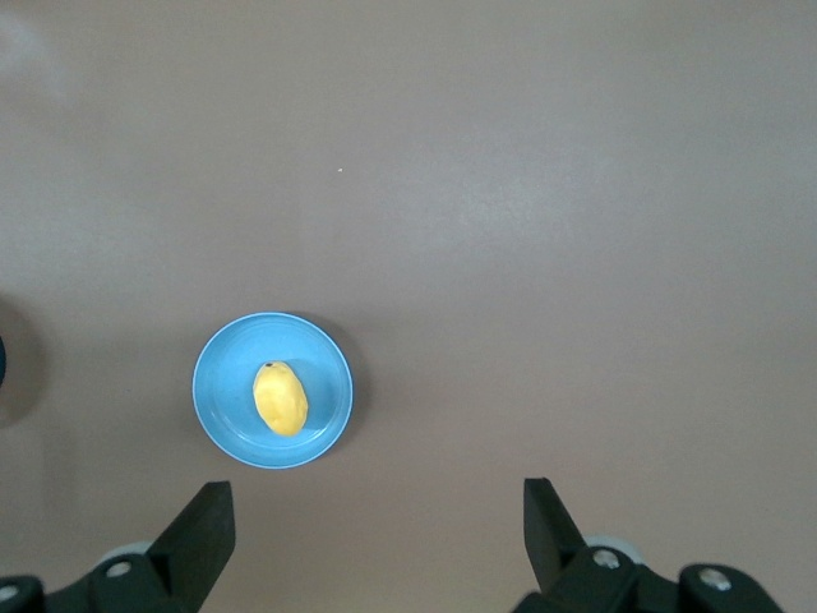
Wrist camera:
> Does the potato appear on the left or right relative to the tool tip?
left
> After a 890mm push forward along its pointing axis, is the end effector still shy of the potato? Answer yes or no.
no
